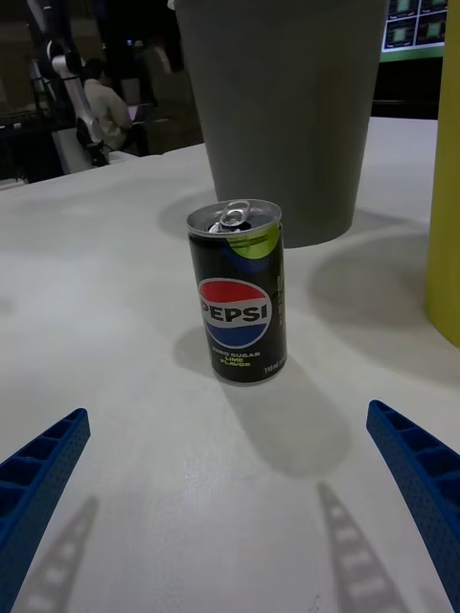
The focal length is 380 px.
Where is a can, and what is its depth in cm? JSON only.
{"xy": [237, 259], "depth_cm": 19.0}
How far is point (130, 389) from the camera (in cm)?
24.6
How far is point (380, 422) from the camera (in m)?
0.130
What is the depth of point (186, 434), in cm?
21.1
